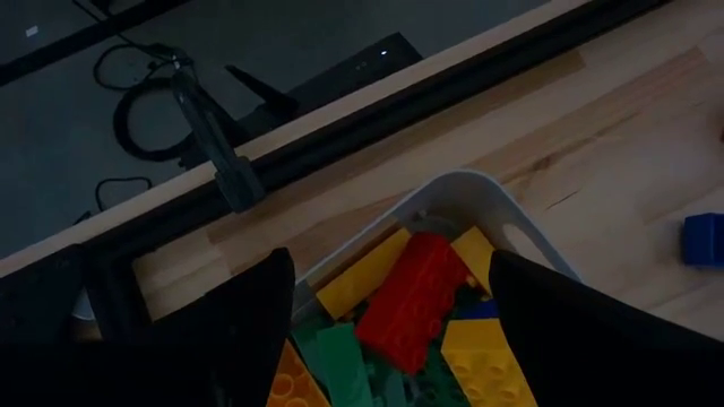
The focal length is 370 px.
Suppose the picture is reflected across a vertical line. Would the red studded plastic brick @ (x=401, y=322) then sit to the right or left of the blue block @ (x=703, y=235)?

right

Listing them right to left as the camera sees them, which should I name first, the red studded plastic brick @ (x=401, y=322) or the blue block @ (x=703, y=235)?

the blue block

